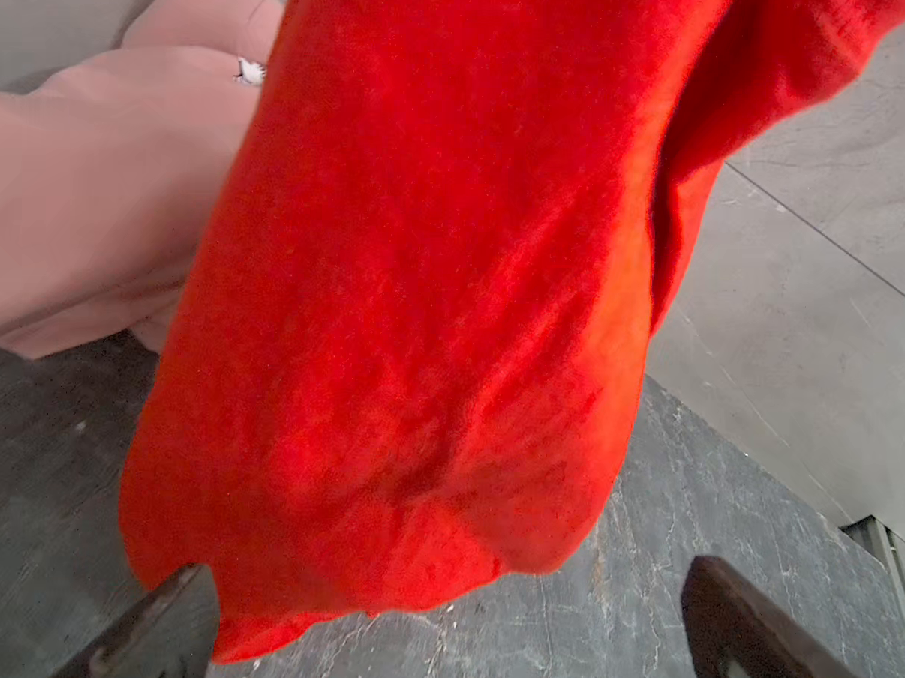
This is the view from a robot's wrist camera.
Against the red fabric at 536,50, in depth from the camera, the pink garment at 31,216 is farther.
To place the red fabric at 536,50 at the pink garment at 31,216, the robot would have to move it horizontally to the left in the image.
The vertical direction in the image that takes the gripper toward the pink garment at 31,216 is up.
